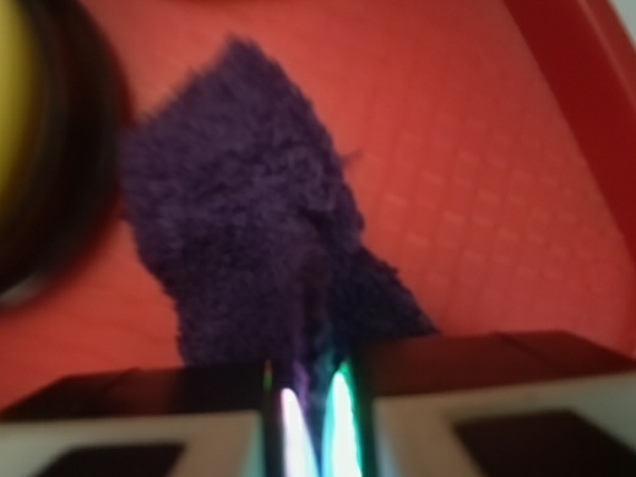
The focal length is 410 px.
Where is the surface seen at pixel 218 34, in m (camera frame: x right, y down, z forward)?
(-0.025, -0.051, 0.101)

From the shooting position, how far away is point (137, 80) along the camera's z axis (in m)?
0.098

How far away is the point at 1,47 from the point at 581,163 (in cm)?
13.5

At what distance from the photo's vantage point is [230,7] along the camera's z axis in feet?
0.332

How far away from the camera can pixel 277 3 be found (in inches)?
4.05

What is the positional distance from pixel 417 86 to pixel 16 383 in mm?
127

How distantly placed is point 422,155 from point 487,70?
31 millimetres

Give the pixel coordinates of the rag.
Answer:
(253, 244)

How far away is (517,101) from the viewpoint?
109 mm

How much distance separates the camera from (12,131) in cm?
6.4

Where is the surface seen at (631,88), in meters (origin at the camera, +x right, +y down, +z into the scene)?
(0.077, -0.037, 0.094)

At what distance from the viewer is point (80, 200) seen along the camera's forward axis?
0.280 feet

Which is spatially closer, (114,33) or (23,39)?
(23,39)

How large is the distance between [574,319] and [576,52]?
0.071m

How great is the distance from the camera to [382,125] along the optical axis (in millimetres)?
105

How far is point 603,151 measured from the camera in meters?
0.104

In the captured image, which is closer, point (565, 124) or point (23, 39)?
point (23, 39)
